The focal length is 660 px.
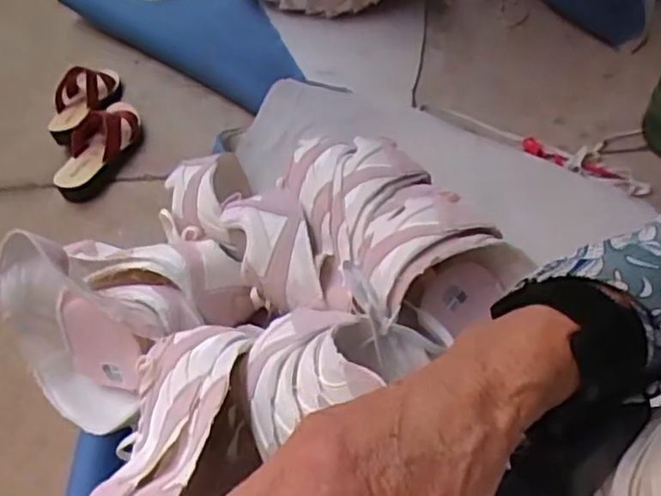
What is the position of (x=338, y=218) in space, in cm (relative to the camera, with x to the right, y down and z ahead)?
(0.8, -3.0, 66.6)

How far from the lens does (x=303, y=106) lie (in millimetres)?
1202

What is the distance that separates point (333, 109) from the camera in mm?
1214

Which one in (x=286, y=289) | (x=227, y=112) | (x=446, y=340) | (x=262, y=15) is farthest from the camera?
(x=262, y=15)

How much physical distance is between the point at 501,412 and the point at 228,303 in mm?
461

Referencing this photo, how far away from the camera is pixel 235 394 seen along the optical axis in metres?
0.55

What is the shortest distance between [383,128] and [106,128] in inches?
19.42

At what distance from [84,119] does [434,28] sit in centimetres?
79.3

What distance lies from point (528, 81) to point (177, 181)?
0.89 m

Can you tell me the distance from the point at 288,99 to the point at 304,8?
445 mm

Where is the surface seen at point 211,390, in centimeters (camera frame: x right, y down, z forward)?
(-8.9, 10.7, 49.4)

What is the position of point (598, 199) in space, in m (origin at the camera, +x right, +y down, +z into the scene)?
(0.428, -0.077, 1.055)

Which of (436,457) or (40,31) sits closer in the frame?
(436,457)

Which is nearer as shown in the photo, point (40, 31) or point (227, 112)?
point (227, 112)

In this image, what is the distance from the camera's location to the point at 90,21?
160.2 cm

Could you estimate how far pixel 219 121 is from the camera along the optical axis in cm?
129.9

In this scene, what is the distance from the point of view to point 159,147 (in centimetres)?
121.1

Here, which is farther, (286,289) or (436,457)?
(286,289)

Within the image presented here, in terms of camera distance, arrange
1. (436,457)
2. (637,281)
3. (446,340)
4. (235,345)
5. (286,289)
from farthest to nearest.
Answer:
(286,289)
(446,340)
(235,345)
(637,281)
(436,457)

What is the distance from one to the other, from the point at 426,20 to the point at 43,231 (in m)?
0.96

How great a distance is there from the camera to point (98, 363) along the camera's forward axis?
659 millimetres

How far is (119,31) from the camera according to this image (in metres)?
1.59

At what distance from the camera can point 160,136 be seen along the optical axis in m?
1.23
